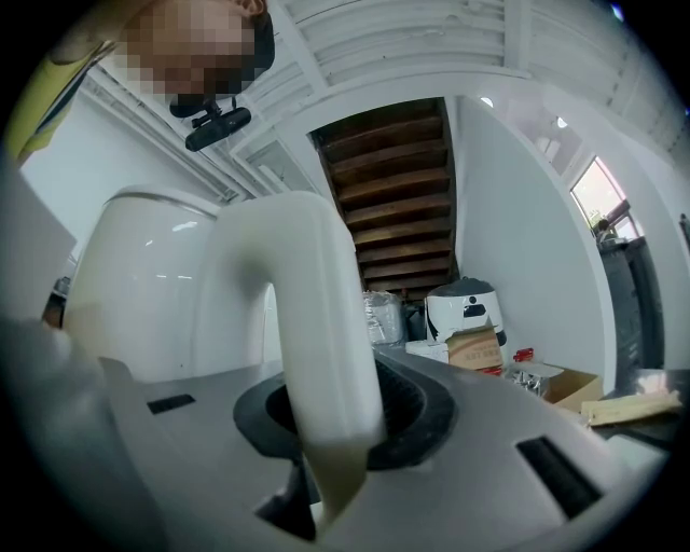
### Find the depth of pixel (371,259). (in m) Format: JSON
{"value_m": 2.12}

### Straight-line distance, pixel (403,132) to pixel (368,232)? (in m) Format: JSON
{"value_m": 1.15}

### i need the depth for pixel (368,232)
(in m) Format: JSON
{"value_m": 1.96}

